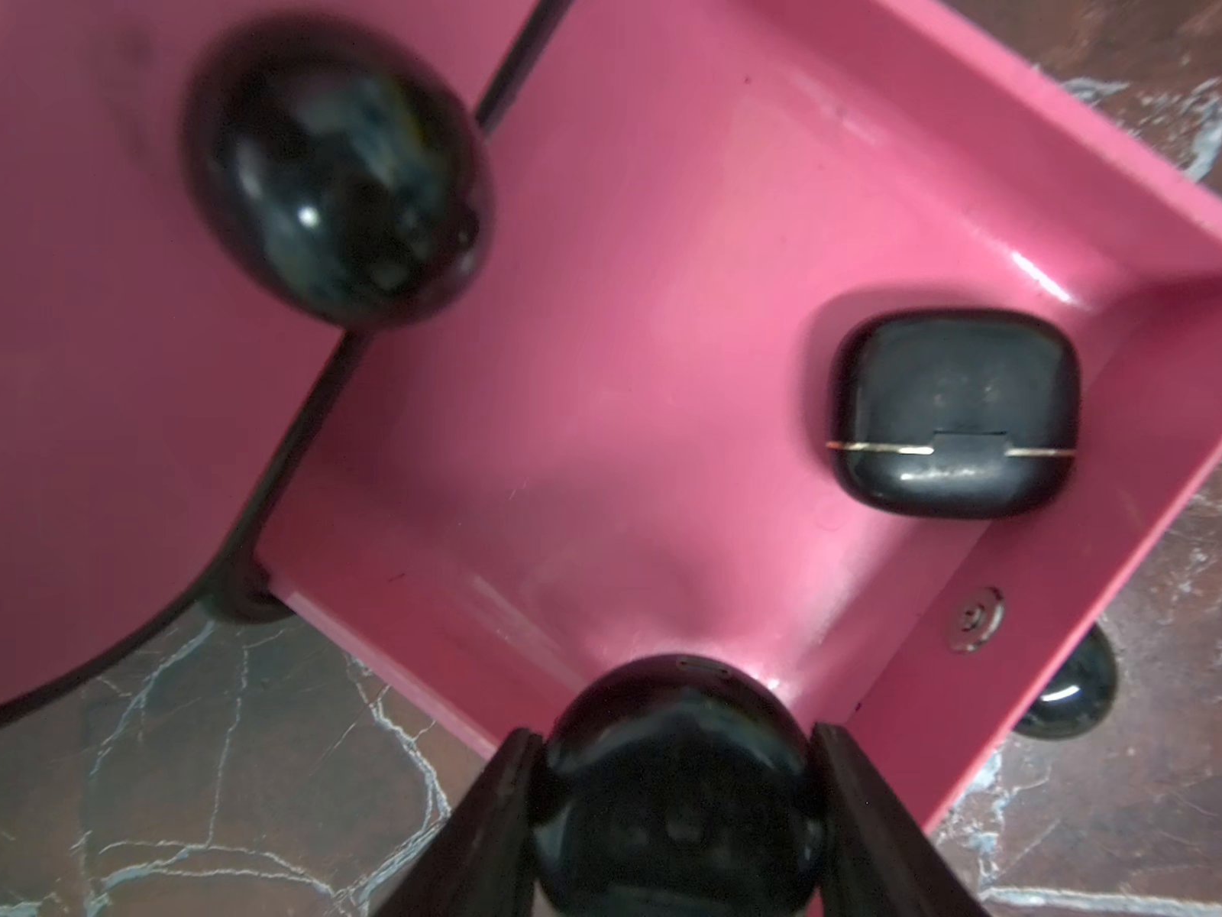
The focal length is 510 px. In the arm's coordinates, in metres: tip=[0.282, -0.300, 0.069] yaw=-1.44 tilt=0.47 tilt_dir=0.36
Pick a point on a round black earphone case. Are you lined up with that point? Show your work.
Round black earphone case: at (677, 794)
Going straight down, the gripper lands at: (675, 746)
Gap right in the image ≈ 0.003 m
Gap up in the image ≈ 0.008 m, after correcting for the viewing angle (in raw pixels, the point is below the landing spot)
Image right, in the arm's axes = (cos(yaw), sin(yaw)) = (cos(-1.44), sin(-1.44)) = (0.130, -0.991)
Image up, in the arm's axes = (-sin(yaw), cos(yaw)) = (0.991, 0.130)
Move = gap right × image right + gap up × image up = 0.003 × (0.130, -0.991) + 0.008 × (0.991, 0.130) = (0.008, -0.002) m
Target = tip + move = (0.282, -0.300) + (0.008, -0.002) = (0.290, -0.302) m
Distance to move = √(0.008² + (-0.002)²) = 0.008 m
Lined up (within 0.02 m)? 0.008 < 0.02, so yes
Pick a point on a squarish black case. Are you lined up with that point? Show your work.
Squarish black case: at (955, 414)
Going straight down, the gripper lands at: (675, 746)
Gap right in the image ≈ 0.057 m
Gap up in the image ≈ 0.059 m
Image right, in the arm's axes = (cos(yaw), sin(yaw)) = (cos(-1.44), sin(-1.44)) = (0.130, -0.991)
Image up, in the arm's axes = (-sin(yaw), cos(yaw)) = (0.991, 0.130)
Move = gap right × image right + gap up × image up = 0.057 × (0.130, -0.991) + 0.059 × (0.991, 0.130) = (0.066, -0.049) m
Target = tip + move = (0.282, -0.300) + (0.066, -0.049) = (0.348, -0.349) m
Distance to move = √(0.066² + (-0.049)²) = 0.082 m
Lined up (within 0.02 m)? 0.082 ≥ 0.02, so no
